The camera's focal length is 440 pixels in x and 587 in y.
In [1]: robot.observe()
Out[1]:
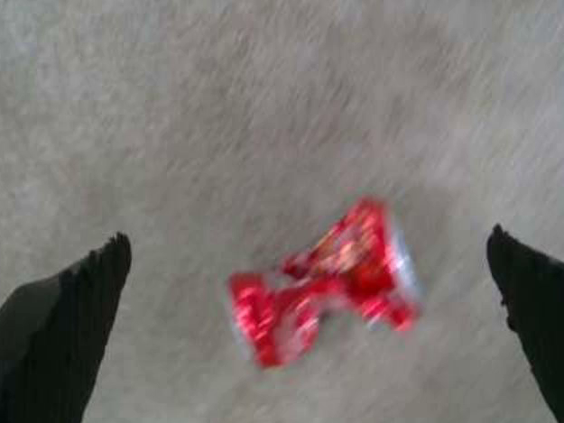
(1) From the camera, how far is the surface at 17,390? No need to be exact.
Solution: About 3 inches
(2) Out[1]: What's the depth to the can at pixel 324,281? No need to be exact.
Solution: About 11 inches
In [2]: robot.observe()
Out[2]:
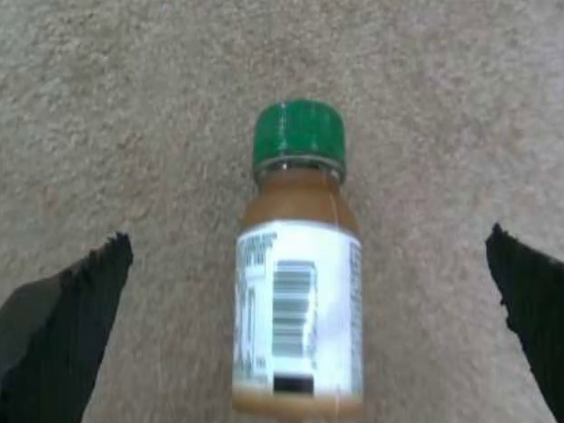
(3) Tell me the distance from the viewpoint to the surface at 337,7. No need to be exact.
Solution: About 9 inches
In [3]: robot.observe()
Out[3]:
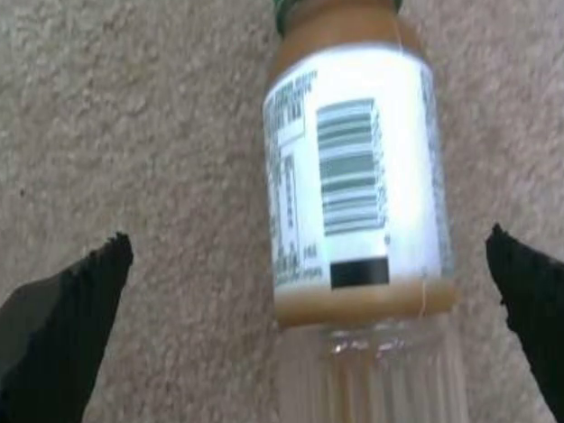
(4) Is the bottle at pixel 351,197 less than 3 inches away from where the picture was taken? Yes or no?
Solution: No
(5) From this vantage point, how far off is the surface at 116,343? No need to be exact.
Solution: About 6 inches
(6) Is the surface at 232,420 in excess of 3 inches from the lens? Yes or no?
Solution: Yes
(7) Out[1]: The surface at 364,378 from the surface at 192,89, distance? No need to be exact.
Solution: About 9 inches
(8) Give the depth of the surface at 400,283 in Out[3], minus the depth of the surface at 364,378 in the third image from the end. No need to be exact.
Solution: -7 inches
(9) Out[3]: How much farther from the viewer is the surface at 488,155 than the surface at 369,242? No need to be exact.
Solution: About 2 inches
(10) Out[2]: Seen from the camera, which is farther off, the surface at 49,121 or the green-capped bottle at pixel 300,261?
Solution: The surface at 49,121
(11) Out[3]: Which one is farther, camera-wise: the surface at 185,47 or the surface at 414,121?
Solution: The surface at 185,47
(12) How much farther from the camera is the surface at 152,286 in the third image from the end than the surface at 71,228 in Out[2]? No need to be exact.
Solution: 6 inches
